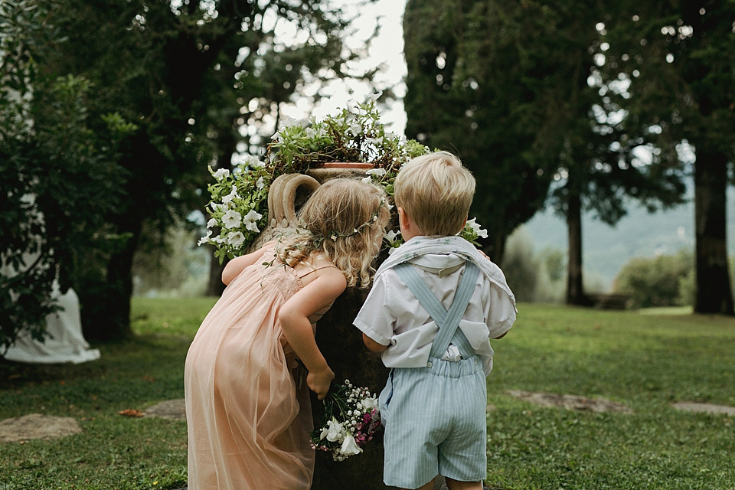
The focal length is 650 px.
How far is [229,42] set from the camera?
9422 mm

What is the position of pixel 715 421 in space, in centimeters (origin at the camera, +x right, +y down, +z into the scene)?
(305, 155, 568)

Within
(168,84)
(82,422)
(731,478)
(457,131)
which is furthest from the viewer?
(457,131)

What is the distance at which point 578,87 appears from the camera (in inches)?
589

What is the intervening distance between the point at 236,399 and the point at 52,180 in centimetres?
453

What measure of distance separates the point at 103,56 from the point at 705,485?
862 cm

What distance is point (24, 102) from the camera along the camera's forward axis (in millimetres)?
6547

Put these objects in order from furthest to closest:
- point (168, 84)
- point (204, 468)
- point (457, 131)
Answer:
point (457, 131), point (168, 84), point (204, 468)

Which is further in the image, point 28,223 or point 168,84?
point 168,84

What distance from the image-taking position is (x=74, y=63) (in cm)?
942

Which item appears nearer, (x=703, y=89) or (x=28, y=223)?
(x=28, y=223)

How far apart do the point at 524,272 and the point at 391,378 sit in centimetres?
2931

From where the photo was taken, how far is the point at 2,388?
659 centimetres

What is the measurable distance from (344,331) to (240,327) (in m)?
0.52

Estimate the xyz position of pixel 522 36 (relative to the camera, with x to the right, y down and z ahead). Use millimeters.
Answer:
(3517, -4733, 14688)

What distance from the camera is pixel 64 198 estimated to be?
6.41 m

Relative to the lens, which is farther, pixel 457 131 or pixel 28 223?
pixel 457 131

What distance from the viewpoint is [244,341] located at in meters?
2.73

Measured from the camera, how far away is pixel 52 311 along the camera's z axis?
676 centimetres

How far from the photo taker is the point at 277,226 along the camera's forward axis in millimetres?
3289

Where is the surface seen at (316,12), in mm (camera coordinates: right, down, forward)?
(-762, -3477, 9688)

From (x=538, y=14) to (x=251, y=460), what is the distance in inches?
533

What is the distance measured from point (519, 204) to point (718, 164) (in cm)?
706
